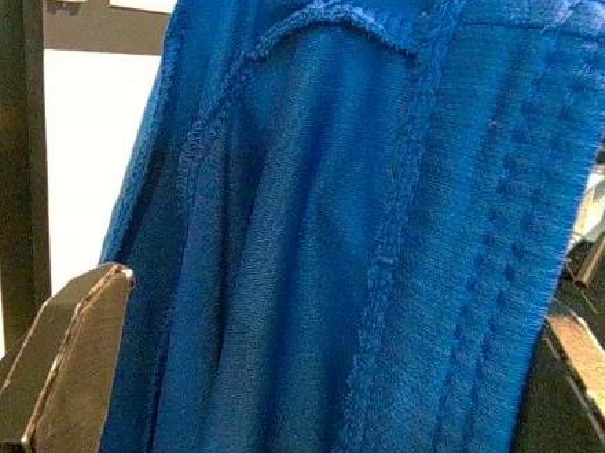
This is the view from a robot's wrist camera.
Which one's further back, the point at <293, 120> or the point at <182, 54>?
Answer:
The point at <182, 54>
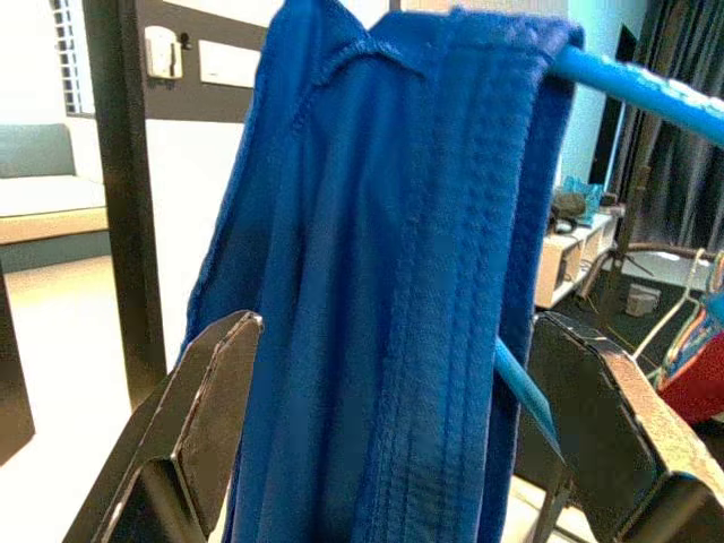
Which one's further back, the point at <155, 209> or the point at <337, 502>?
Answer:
The point at <155, 209>
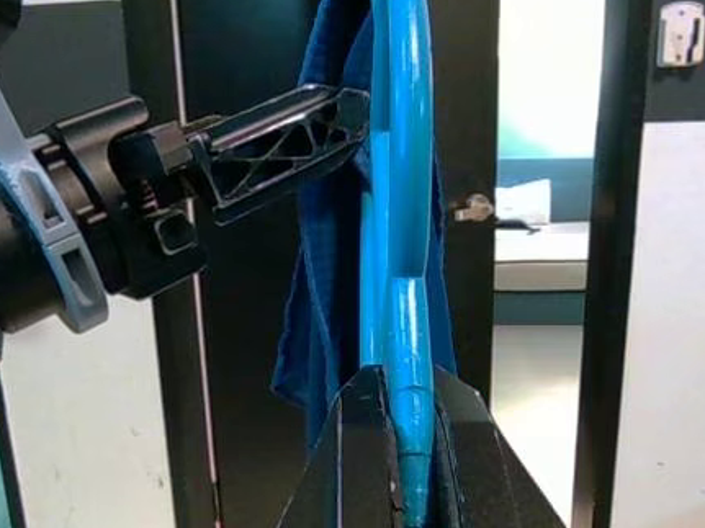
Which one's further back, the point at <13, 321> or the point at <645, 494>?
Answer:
The point at <645, 494>
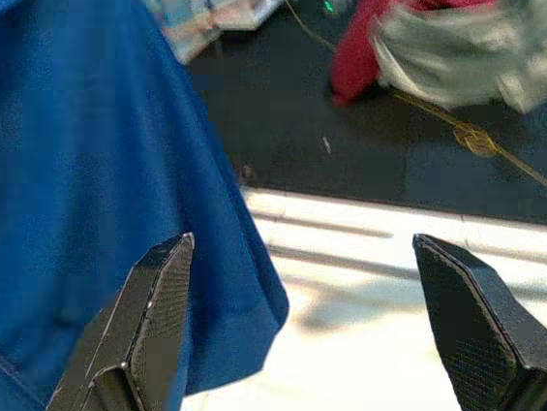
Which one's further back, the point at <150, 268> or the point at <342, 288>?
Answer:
The point at <342, 288>
